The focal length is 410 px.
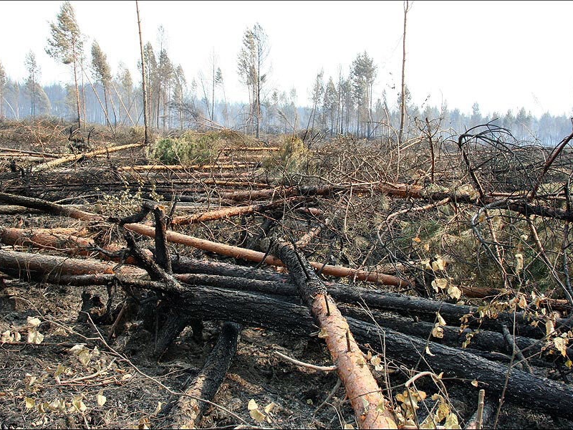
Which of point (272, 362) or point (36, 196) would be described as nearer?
point (272, 362)

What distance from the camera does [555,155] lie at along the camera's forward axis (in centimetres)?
257

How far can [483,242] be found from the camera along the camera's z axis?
8.28 ft

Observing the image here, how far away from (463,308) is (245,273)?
1.70 metres

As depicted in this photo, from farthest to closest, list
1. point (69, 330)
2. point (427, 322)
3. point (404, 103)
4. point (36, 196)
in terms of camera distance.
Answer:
point (404, 103) → point (36, 196) → point (427, 322) → point (69, 330)

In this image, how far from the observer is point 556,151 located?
2.80m

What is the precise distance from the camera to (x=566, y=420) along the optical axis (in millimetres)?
2473

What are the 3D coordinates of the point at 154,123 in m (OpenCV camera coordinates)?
(-18.74, -12.94, 57.56)

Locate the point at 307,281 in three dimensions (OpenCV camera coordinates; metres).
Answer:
(0.15, 0.47, 2.89)

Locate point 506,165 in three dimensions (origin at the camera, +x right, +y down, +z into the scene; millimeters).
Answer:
(1891, -429, 3605)

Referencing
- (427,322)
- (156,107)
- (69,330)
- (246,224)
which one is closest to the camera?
(69,330)

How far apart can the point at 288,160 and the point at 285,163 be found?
89 mm

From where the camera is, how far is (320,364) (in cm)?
308

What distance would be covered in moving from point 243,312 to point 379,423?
157cm

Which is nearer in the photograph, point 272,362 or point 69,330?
point 69,330

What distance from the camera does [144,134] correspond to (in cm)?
1675

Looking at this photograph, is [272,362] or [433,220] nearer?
[272,362]

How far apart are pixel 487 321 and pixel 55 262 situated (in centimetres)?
347

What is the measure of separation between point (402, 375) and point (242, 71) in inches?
1332

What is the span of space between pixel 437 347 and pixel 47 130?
1204 cm

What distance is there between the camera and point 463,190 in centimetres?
313

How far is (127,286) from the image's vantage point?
309 cm

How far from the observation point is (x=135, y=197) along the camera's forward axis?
444cm
